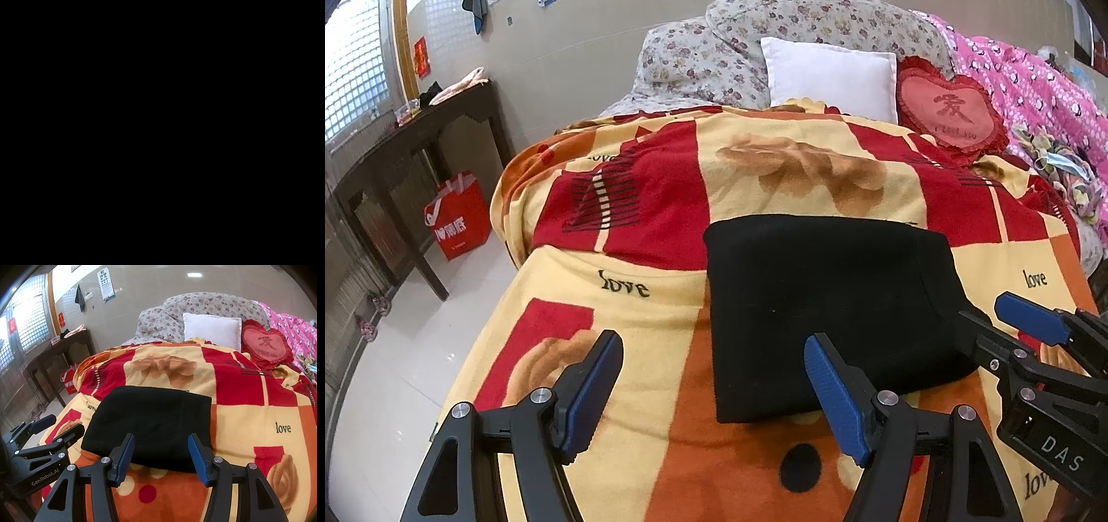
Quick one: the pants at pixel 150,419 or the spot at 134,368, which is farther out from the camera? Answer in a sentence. Of the spot at 134,368 and the pants at pixel 150,419, the one with the larger depth is the spot at 134,368.
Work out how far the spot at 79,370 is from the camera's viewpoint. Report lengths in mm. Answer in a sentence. Relative to the camera, the spot at 79,370 sits at a depth of 555 mm.
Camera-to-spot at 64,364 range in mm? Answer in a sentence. The estimated depth of the spot at 64,364 from the camera is 1710 mm.
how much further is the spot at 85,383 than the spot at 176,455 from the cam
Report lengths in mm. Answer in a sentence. Relative to the spot at 176,455, the spot at 85,383 is further back by 277 mm.
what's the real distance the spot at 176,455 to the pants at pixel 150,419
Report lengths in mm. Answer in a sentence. The 3D distance between the spot at 176,455 and the pants at pixel 150,419 comes to 76 mm.
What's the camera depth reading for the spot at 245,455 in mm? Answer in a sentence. By my estimate, the spot at 245,455 is 164 mm from the camera.
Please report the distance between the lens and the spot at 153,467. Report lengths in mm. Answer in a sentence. Seen from the camera, the spot at 153,467 lies at a depth of 185 mm.
